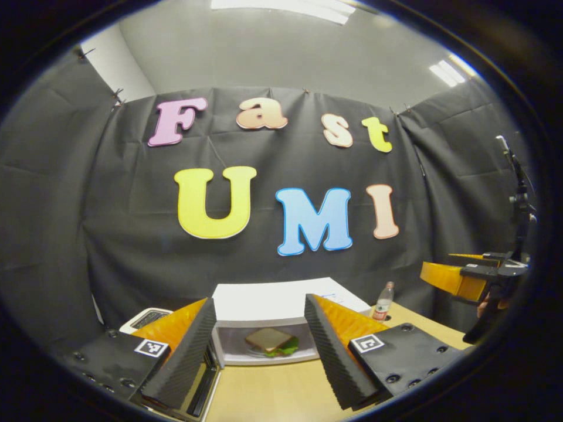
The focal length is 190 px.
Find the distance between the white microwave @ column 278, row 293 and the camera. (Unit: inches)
21.4 in
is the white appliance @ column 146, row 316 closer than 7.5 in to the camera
nope
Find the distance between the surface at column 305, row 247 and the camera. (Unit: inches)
30.8 in
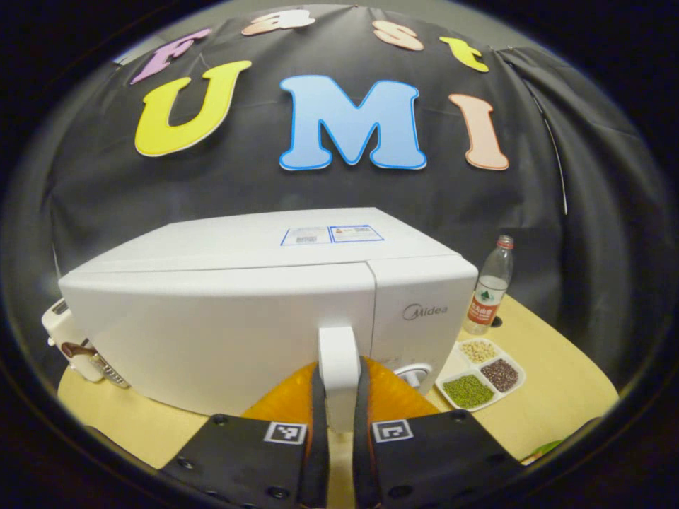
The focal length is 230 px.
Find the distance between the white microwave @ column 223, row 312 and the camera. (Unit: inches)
4.8 in
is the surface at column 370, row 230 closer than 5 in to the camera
nope
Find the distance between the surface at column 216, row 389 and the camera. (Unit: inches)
6.0 in
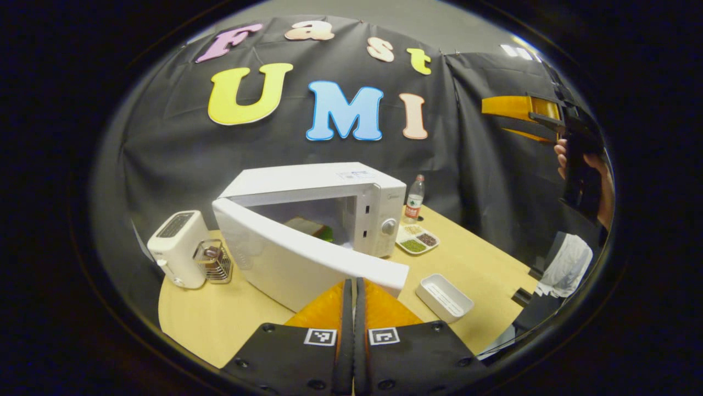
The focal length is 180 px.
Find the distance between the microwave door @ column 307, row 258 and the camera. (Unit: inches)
6.5 in
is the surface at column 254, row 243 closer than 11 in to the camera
yep
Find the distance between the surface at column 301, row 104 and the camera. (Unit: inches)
23.0 in
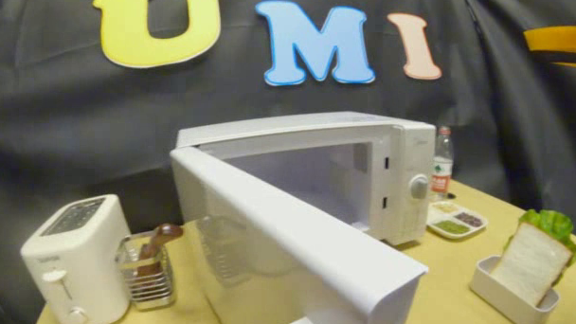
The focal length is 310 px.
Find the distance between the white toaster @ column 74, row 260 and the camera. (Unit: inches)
12.3 in
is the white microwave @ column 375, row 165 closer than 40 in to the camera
yep
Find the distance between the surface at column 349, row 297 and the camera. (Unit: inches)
3.6 in
